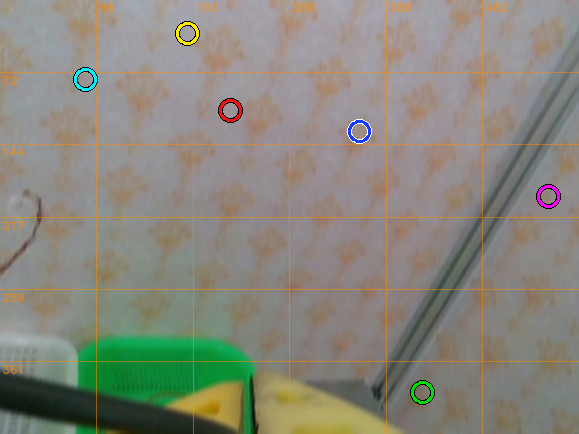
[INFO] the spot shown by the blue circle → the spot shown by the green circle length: 0.52 meters
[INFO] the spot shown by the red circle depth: 0.57 meters
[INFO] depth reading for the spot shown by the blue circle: 0.65 meters
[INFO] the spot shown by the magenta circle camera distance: 0.73 meters
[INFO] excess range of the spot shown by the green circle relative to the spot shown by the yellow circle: 0.39 meters
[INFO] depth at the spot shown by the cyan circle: 0.50 meters
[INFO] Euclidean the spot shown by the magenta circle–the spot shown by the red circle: 0.48 meters
